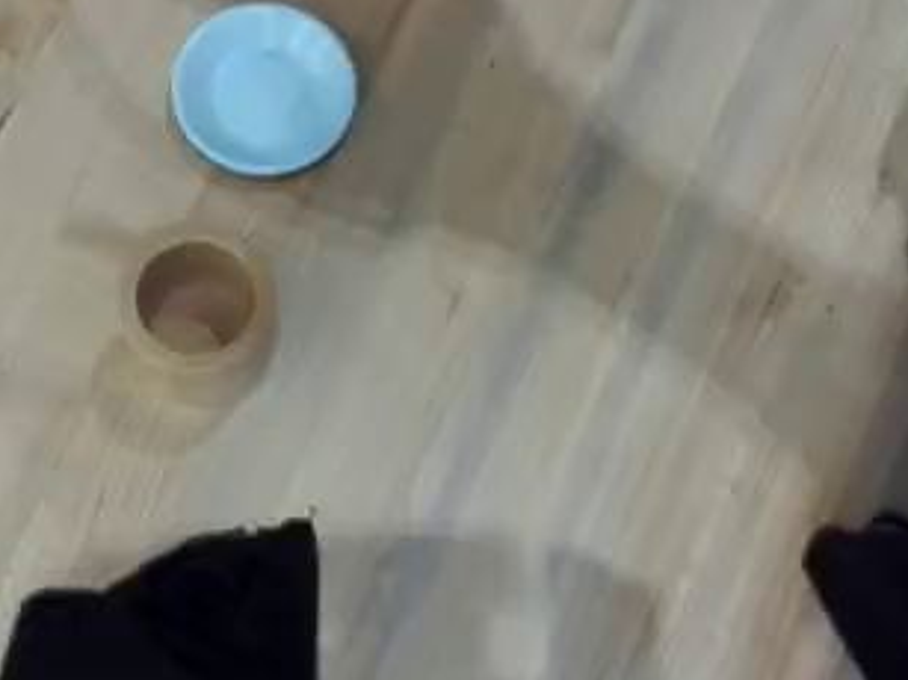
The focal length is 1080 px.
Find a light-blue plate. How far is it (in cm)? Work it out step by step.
Location: (264, 69)
Opposite edges: (173, 90), (356, 90)
Size in the image = 356 - 173 = 183 px
Real size: about 7.8 cm
Depth = focal length * real size / size in the image = 1080 * 7.8 / 183 = 46.0 cm
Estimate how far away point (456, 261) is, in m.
0.464
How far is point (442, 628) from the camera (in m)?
0.438
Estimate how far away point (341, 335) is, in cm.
45.6
